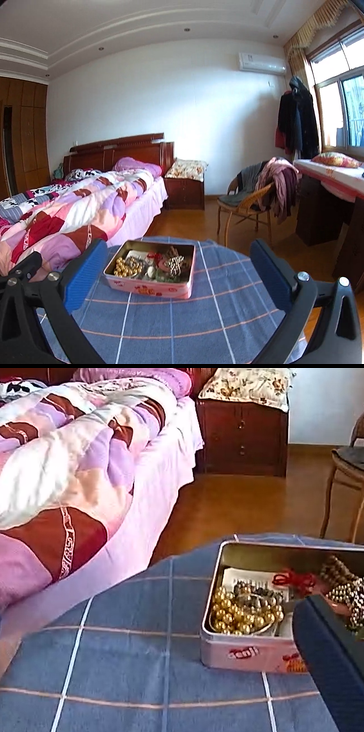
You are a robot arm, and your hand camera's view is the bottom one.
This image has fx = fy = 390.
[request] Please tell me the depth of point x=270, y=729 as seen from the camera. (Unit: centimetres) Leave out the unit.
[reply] 30.6
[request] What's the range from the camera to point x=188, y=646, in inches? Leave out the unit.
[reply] 15.5
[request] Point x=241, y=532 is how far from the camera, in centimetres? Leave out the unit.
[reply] 179.5
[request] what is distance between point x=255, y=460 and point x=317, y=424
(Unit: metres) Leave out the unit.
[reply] 0.605
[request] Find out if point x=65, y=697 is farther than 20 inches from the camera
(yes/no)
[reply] No.
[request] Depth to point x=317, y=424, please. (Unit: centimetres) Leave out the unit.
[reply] 244.3
